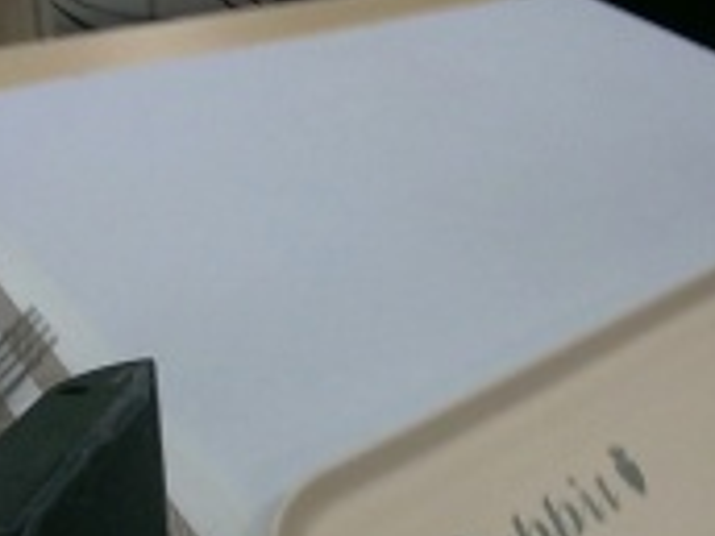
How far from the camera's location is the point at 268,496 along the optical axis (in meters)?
0.271

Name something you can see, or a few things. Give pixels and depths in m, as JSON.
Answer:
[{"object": "tray", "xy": [679, 475], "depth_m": 0.291}]

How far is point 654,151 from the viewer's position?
0.499m

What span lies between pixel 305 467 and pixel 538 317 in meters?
0.127

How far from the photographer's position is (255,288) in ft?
1.172

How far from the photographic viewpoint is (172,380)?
0.309m

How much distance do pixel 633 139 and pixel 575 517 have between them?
295 mm

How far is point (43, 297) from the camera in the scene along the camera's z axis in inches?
13.32

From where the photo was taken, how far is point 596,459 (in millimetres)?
293

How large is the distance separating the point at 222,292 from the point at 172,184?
0.083 meters

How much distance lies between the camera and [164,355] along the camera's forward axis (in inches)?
12.58

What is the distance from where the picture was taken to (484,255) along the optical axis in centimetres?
39.4

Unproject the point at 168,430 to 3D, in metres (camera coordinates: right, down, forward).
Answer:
(-0.060, 0.052, 0.290)

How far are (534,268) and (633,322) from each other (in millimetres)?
55

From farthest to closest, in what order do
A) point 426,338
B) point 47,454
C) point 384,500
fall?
1. point 426,338
2. point 384,500
3. point 47,454

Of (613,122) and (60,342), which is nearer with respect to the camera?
(60,342)

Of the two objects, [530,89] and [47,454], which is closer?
[47,454]

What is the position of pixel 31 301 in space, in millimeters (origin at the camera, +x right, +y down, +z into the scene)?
(-119, 13, 336)
